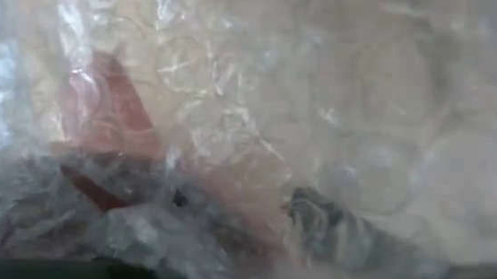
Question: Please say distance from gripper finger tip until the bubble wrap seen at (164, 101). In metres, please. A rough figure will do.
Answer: 0.08

